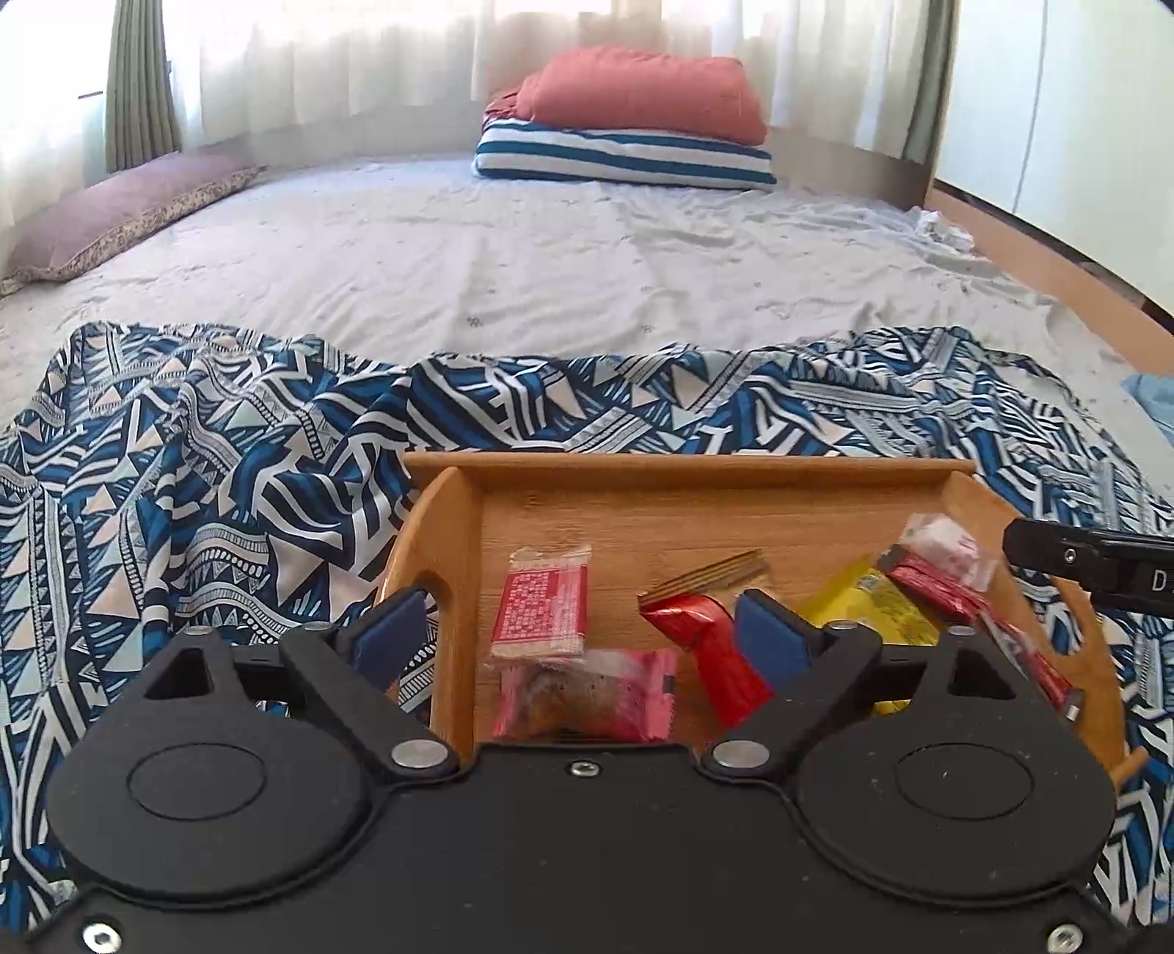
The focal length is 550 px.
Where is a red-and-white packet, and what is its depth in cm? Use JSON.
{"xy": [541, 613], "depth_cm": 20.4}
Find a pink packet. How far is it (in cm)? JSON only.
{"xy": [588, 694], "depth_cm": 17.6}
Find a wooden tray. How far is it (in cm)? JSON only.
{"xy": [661, 470], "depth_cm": 29.1}
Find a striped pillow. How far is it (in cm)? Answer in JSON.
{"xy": [624, 158], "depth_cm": 95.8}
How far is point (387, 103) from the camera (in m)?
1.130
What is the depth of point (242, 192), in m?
1.005
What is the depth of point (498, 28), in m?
1.043
